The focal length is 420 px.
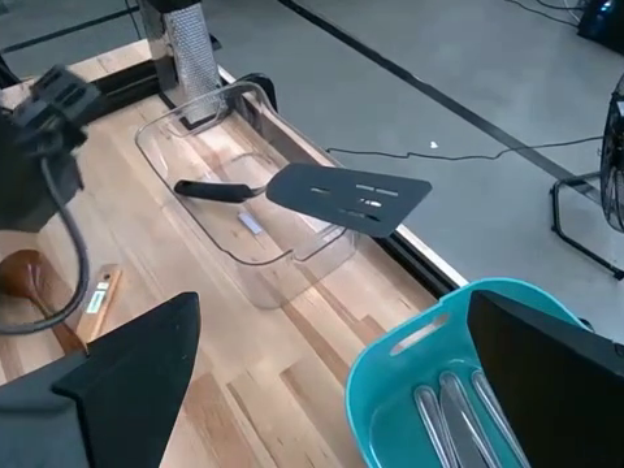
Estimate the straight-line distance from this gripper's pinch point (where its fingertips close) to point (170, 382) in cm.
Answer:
4.5

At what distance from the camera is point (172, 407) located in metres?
0.088

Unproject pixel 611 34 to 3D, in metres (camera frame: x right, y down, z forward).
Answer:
(1.687, -1.125, 2.390)

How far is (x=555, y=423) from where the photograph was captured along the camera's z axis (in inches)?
3.07

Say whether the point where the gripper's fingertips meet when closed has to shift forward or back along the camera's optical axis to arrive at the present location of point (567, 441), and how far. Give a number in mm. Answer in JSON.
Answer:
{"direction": "back", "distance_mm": 34}

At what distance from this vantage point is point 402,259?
48.3 cm

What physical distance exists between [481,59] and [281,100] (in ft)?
3.834

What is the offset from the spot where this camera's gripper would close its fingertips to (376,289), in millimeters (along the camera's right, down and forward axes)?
(64, 43, 364)

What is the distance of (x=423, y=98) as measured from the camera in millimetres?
2150

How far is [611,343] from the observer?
7.7cm

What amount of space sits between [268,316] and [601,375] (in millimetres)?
404

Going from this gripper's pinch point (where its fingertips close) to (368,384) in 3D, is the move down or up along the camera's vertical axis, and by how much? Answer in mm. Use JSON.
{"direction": "down", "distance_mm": 101}

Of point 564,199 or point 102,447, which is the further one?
point 564,199

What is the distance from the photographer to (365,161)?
1861 mm

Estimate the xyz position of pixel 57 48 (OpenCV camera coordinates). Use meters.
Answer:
(-1.572, -1.146, 2.537)

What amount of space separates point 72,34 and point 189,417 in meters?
3.048

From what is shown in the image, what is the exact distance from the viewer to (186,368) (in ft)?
0.315

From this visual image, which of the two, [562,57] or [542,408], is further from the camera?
[562,57]

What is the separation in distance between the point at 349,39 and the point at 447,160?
1.154m

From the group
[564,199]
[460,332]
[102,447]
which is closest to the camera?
[102,447]

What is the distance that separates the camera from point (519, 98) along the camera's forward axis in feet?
6.987

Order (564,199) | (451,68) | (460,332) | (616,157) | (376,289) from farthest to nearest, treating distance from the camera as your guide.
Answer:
(451,68), (564,199), (616,157), (376,289), (460,332)

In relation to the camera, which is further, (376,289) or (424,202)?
(424,202)

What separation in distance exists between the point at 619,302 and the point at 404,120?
1.150m

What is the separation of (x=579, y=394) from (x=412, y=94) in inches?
89.88

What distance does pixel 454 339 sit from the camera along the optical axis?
1.278ft

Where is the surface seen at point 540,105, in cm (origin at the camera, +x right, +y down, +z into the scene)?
(112.2, -63.1, 208.7)
